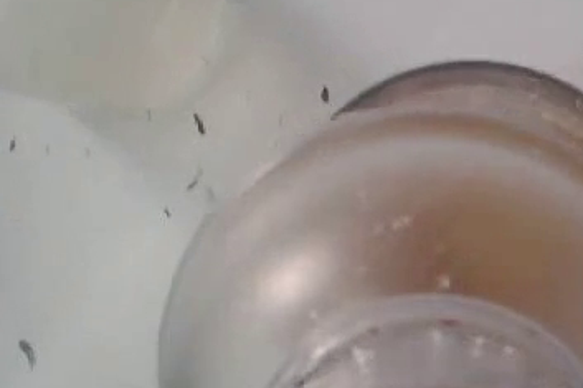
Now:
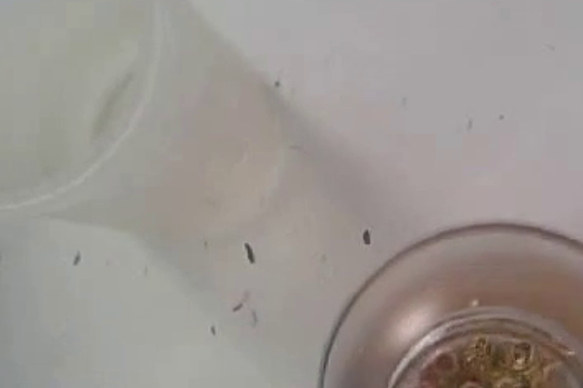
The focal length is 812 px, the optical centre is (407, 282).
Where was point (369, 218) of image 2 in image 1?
[325, 73]
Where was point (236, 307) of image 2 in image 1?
[190, 185]
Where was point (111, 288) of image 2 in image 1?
[53, 174]
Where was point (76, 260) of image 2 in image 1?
[12, 145]
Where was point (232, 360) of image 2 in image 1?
[191, 243]
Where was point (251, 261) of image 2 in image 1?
[202, 132]
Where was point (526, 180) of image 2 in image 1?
[496, 15]
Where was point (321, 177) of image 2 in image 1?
[269, 31]
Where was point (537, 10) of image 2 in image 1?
out of view
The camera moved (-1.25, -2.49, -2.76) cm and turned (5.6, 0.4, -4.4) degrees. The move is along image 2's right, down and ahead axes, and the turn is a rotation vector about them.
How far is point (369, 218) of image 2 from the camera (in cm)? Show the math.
In image 1: (325, 73)
Lens distortion: small
Corrected for the turn = (325, 73) rotated by (-5.6, -0.4, 4.4) degrees = (334, 150)
Disparity in y = 150 - 218 = -68 px
Pixels from centre = 150 - 282 = -132 px
Depth = (focal length * move down - pixels from centre * move ahead) / disparity = (812 * (-2.49) - (-132) * (-2.76)) / (-68) = (-2021.88 - 364.32) / (-68) = -2386.2 / (-68) = 35.1 cm
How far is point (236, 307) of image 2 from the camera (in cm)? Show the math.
In image 1: (190, 185)
Lens distortion: small
Corrected for the turn = (190, 185) rotated by (-5.6, -0.4, 4.4) degrees = (191, 248)
Disparity in y = 248 - 307 = -59 px
Pixels from centre = 248 - 282 = -34 px
Depth = (focal length * move down - pixels from centre * move ahead) / disparity = (812 * (-2.49) - (-34) * (-2.76)) / (-59) = (-2021.88 - 93.84) / (-59) = -2115.72 / (-59) = 35.9 cm
